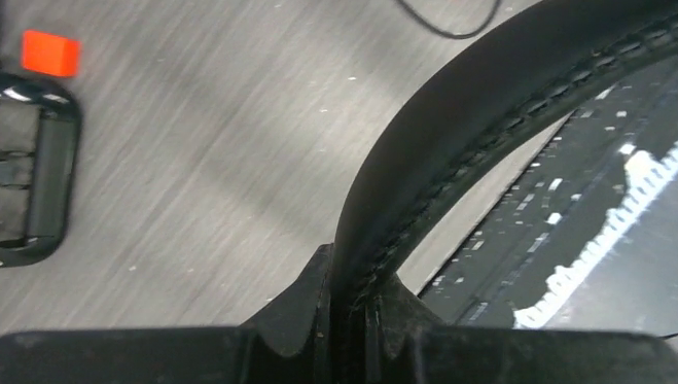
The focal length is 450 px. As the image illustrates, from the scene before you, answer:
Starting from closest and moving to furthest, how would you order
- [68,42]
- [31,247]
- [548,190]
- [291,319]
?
[291,319] < [68,42] < [31,247] < [548,190]

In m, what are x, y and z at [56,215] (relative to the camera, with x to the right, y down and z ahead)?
(-0.210, 0.018, 0.335)

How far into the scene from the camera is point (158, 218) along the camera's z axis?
1.204ft

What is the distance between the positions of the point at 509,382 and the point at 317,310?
0.06 metres

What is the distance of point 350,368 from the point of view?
0.313 ft

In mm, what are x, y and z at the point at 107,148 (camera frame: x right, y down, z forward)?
(-178, -33, 349)

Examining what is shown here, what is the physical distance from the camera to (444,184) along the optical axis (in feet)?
0.25

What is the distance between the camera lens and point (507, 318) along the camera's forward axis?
435 mm

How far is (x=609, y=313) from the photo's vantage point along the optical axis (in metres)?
0.45

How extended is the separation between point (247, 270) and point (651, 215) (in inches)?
15.72

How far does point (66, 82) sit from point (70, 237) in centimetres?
12.0

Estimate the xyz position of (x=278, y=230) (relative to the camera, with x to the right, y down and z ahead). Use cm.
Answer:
(-5.2, 3.3, 38.4)

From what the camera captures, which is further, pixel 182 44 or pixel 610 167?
pixel 610 167

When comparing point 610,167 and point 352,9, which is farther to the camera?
point 610,167

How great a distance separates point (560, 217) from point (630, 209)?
77mm

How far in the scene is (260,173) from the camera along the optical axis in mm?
370

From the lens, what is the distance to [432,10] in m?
0.36

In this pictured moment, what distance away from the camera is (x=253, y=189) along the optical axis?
14.68 inches

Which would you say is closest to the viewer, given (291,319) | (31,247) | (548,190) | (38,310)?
(291,319)

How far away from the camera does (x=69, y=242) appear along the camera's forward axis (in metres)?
0.36

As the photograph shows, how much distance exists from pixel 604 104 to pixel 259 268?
0.35 m

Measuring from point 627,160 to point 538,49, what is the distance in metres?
0.42
